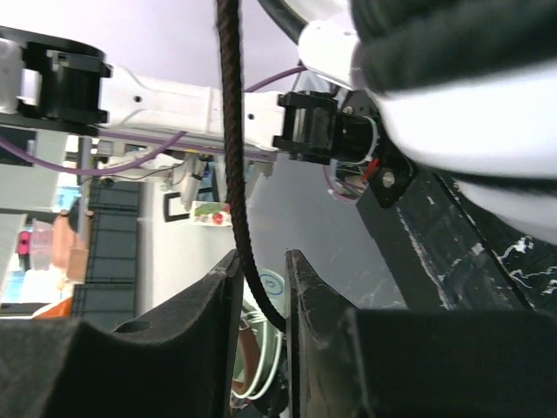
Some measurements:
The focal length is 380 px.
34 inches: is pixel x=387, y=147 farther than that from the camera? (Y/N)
N
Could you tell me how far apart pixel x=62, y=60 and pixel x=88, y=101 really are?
1.7 inches
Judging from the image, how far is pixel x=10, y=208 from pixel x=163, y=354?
126.3 inches
